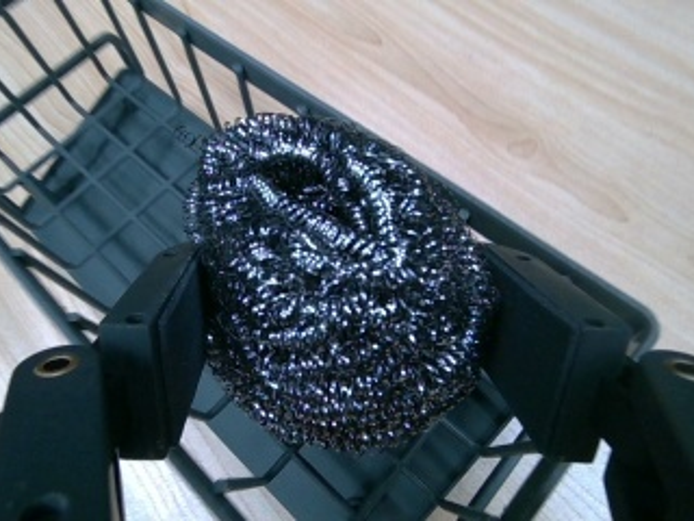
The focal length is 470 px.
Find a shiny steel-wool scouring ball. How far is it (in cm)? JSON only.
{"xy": [352, 291], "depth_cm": 7.5}
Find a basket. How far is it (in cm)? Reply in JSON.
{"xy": [133, 98], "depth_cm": 22.0}
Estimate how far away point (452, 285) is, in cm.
7.9
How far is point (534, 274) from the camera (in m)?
0.08
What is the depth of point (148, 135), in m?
0.22
